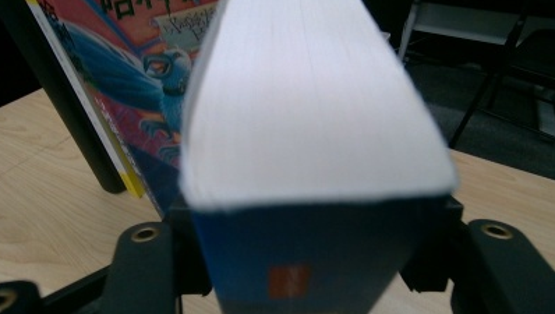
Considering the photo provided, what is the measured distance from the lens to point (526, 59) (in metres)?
1.06

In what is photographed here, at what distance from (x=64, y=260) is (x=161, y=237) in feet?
0.94

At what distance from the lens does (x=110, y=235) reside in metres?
0.30

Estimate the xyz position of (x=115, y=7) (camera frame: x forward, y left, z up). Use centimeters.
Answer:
(20.3, 11.0, 10.1)

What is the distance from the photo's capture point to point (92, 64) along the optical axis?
20.0 cm

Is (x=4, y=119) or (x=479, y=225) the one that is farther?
(x=4, y=119)

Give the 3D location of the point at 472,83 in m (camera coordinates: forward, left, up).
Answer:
(1.755, -1.134, 0.431)

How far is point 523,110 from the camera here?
153.7 cm

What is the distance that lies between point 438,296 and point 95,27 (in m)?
0.33

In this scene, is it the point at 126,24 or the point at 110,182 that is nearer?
the point at 126,24

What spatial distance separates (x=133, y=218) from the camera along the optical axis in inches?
12.41

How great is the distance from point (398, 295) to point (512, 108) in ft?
5.75

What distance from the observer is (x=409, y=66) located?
190.2cm

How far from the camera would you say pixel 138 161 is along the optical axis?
24.2 centimetres

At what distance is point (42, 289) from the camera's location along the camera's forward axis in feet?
0.86

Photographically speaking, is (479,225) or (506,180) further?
(506,180)

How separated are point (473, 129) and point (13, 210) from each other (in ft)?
5.48
